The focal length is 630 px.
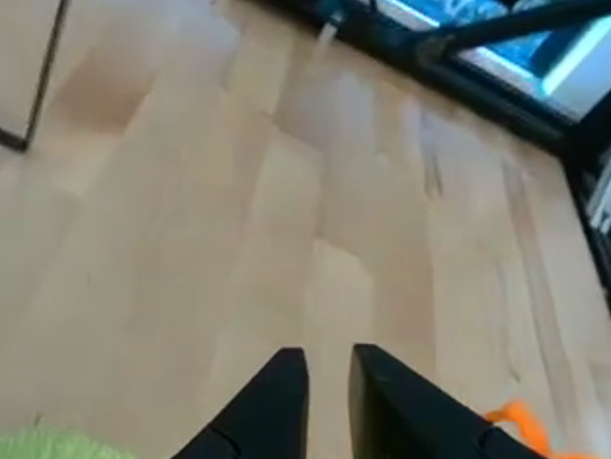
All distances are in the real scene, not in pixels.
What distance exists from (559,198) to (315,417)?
0.441 meters

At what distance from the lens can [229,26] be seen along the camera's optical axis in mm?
566

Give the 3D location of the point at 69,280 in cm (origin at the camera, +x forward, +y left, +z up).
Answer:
(30.7, 11.8, -2.5)

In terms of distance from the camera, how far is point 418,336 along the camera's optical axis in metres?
0.411

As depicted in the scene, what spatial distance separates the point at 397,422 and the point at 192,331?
25.9 centimetres

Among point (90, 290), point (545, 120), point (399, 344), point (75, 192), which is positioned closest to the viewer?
point (90, 290)

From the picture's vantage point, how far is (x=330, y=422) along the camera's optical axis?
1.080 ft

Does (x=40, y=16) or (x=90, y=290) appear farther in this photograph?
(x=40, y=16)

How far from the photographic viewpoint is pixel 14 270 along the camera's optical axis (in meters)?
0.295

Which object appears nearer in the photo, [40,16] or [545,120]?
[40,16]

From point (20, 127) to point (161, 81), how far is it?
12.6 cm

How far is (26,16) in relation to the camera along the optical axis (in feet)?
1.413

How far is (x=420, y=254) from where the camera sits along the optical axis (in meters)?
0.474

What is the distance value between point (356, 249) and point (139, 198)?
0.154 m

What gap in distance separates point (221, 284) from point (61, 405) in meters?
0.119

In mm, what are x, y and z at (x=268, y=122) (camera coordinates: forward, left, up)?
(492, 30, 82)

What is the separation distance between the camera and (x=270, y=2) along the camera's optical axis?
0.636 m

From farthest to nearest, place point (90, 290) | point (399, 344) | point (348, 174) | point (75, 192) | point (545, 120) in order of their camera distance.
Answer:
1. point (545, 120)
2. point (348, 174)
3. point (399, 344)
4. point (75, 192)
5. point (90, 290)

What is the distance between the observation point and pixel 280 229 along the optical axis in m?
0.413

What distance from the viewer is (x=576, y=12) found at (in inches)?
24.87

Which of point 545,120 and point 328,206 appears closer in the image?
point 328,206

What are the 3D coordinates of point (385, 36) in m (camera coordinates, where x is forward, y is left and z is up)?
(0.659, -0.079, 0.195)

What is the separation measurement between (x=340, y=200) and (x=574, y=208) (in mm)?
319
